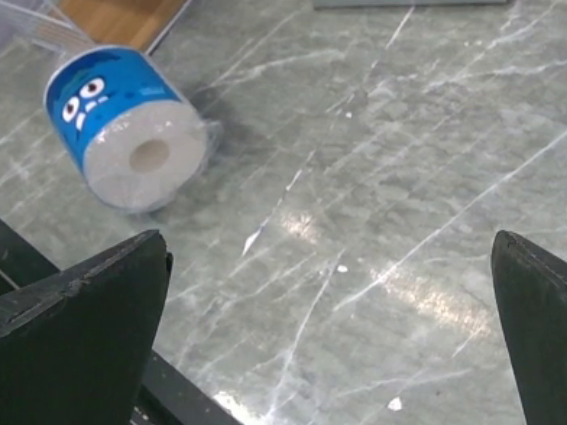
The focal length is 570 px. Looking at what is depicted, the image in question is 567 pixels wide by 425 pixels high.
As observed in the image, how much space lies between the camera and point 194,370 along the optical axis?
0.458 m

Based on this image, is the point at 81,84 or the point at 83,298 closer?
the point at 83,298

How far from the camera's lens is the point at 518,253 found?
12.3cm

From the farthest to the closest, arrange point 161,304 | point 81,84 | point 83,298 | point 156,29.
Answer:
point 156,29
point 81,84
point 161,304
point 83,298

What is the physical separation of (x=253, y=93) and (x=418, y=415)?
33.0cm

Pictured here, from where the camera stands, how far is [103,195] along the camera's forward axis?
0.491 m

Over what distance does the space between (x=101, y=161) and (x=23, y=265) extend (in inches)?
7.37

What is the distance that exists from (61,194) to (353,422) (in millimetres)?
382

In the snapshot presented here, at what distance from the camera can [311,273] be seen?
45.0cm

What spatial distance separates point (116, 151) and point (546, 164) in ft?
1.096

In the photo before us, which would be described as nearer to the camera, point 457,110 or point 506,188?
point 506,188

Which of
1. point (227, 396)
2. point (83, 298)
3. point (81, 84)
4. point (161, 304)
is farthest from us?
point (81, 84)

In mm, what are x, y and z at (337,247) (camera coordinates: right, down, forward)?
(43, 28, 449)

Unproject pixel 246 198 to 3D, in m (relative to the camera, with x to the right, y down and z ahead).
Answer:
(-0.031, -0.013, 0.507)

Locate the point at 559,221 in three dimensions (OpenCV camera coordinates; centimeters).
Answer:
(19.5, 0.7, 38.5)

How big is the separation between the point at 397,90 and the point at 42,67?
45.9 cm

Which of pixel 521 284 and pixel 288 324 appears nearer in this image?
pixel 521 284

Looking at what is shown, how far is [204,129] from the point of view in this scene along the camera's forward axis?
1.690 ft

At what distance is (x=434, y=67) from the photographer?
482mm

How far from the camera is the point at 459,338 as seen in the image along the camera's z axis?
38.3 cm

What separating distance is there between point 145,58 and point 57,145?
0.577 ft

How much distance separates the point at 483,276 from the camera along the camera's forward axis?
39.3 centimetres

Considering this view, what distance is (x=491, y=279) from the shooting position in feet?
1.278
